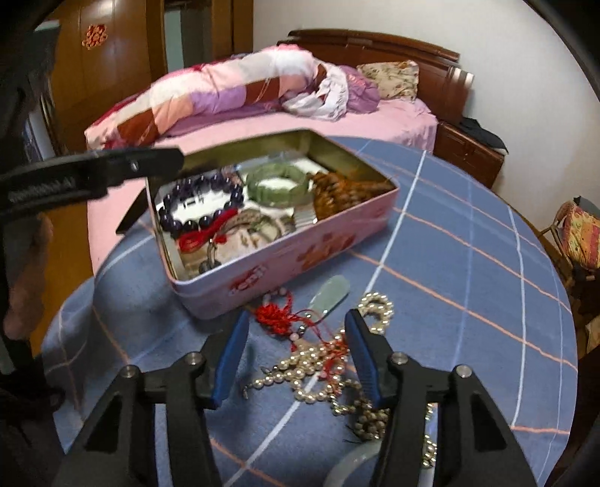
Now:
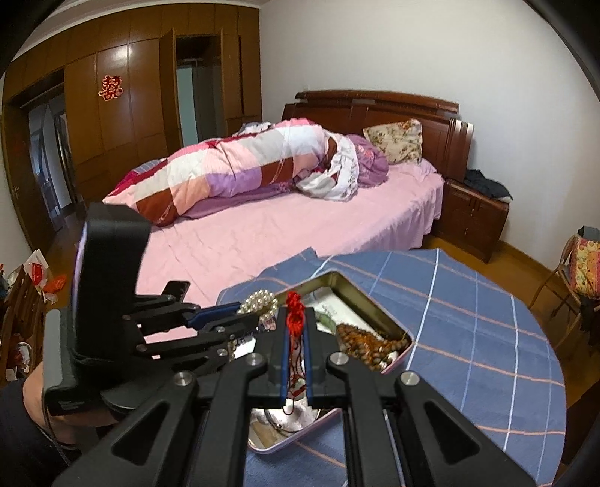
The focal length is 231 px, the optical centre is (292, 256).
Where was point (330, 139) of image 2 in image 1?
[320, 65]
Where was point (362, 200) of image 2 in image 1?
[350, 122]
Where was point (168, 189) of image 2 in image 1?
[149, 109]
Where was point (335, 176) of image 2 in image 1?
[322, 97]
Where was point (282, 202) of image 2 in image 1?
[267, 119]
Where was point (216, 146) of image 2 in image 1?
[201, 69]
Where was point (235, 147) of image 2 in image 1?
[220, 68]
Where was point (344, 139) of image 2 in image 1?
[334, 67]
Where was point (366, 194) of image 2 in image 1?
[355, 118]
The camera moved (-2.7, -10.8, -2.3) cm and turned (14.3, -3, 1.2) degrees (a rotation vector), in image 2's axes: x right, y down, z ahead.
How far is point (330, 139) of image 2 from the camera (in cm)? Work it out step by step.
Match in image 1: (320, 65)
Lens distortion: too large to triangulate
Depth by eye ~ 106.3 cm
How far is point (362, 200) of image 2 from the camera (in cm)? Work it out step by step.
Match in image 1: (350, 122)
Lens distortion: too large to triangulate
Depth by eye ~ 98.0 cm
